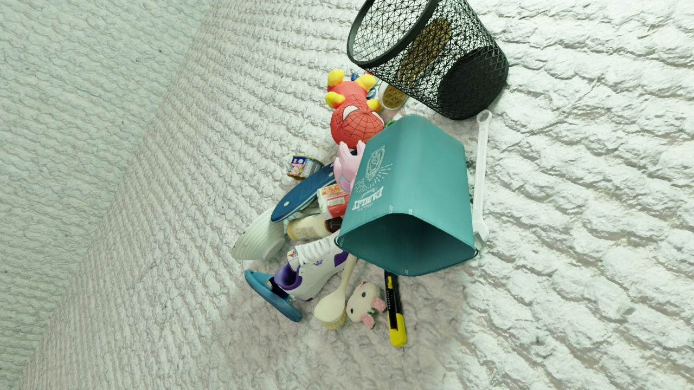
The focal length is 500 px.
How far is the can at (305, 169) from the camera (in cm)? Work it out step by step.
Edges: (292, 156), (322, 167)
Physical size across the line of sight ≈ 8.4 cm
Apparent size = sqrt((322 - 292)^2 + (167 - 156)^2) = 32 px
Depth = focal length * physical size / apparent size = 500 * 8.4 / 32 = 131.2 cm
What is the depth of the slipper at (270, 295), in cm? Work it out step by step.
Edges: (247, 269), (301, 319)
Physical size across the line of sight ≈ 17.5 cm
Apparent size = sqrt((301 - 247)^2 + (319 - 269)^2) = 74 px
Depth = focal length * physical size / apparent size = 500 * 17.5 / 74 = 118.2 cm
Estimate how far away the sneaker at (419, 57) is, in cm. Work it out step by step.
Edges: (447, 20), (398, 82)
Physical size across the line of sight ≈ 17.9 cm
Apparent size = sqrt((447 - 398)^2 + (82 - 20)^2) = 79 px
Depth = focal length * physical size / apparent size = 500 * 17.9 / 79 = 113.3 cm
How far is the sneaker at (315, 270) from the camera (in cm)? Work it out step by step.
Edges: (280, 288), (340, 230)
Physical size across the line of sight ≈ 18.2 cm
Apparent size = sqrt((340 - 280)^2 + (288 - 230)^2) = 83 px
Depth = focal length * physical size / apparent size = 500 * 18.2 / 83 = 109.6 cm
